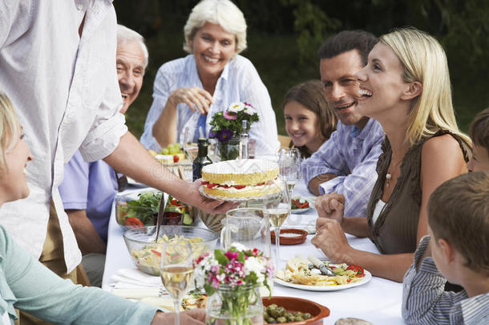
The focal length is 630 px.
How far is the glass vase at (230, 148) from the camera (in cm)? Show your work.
Edge pixels: (233, 136), (233, 159)
Real span ≈ 13.1 cm
Span in the image = 159 - 136 = 23 px
Distance from the camera = focal length * real span / span in the image = 630 * 13.1 / 23 = 358.8 cm
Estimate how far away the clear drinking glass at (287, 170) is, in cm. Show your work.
Edge pixels: (292, 147), (289, 200)
Real span ≈ 25.5 cm
Span in the image = sqrt((292 - 289)^2 + (200 - 147)^2) = 53 px
Distance from the camera = focal length * real span / span in the image = 630 * 25.5 / 53 = 303.1 cm
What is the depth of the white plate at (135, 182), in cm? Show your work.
Edge pixels: (126, 177), (145, 186)
Real span ≈ 13.8 cm
Span in the image = sqrt((145 - 126)^2 + (186 - 177)^2) = 21 px
Distance from the camera = focal length * real span / span in the image = 630 * 13.8 / 21 = 414.0 cm
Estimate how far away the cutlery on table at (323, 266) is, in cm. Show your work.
Edge pixels: (308, 257), (334, 276)
Real span ≈ 11.6 cm
Span in the image = sqrt((334 - 308)^2 + (276 - 257)^2) = 32 px
Distance from the camera = focal length * real span / span in the image = 630 * 11.6 / 32 = 228.4 cm
